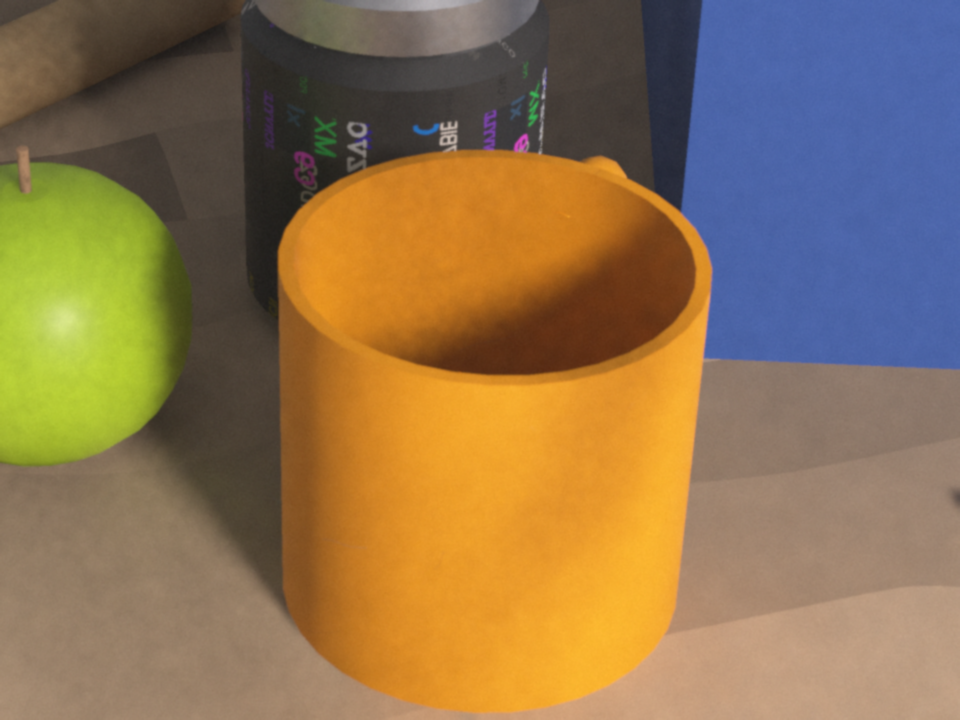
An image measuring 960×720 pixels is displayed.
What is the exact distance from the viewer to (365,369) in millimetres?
427

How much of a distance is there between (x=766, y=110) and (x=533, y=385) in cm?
13.6

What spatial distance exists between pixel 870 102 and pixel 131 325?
0.171 metres

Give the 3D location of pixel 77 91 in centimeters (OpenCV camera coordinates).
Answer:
(-11.2, -7.4, 65.5)

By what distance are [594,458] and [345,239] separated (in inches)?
3.10

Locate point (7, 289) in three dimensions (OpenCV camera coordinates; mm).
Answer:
(-97, -14, 484)

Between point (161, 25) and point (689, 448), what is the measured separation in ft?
0.872

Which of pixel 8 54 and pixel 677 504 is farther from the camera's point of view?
pixel 8 54

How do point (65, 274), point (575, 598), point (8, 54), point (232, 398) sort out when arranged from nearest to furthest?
point (575, 598) < point (65, 274) < point (232, 398) < point (8, 54)

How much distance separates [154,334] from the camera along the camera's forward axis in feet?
1.639

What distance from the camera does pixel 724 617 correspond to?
49.1cm

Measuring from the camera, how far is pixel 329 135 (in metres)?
0.524

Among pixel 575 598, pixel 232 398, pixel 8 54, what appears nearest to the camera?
pixel 575 598

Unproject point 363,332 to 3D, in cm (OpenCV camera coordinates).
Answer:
(-2.5, -0.6, 49.8)

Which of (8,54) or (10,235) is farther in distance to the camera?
(8,54)

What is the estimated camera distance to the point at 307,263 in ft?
1.535

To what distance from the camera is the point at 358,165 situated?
527 mm

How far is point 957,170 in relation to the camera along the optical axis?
0.536 m

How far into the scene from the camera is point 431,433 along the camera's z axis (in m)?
0.428

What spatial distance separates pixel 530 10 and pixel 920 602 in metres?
0.156

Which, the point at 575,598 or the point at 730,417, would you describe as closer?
the point at 575,598

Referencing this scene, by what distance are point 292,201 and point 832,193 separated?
12.3cm

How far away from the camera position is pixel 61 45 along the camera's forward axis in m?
0.641
